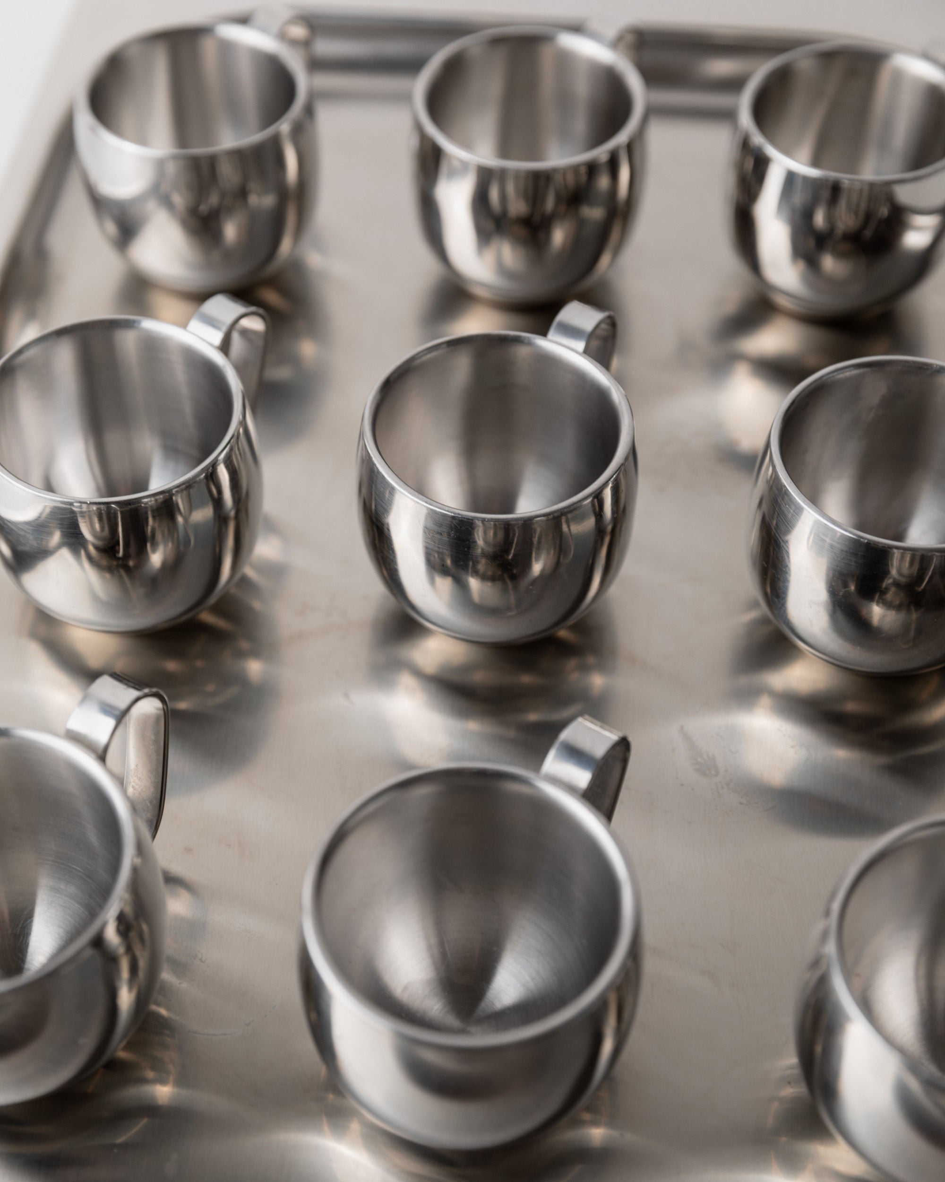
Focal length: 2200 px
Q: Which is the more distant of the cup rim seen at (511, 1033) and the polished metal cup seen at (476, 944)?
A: polished metal cup
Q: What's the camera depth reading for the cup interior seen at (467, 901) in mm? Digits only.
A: 523
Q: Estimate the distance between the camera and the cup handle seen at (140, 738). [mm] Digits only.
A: 528
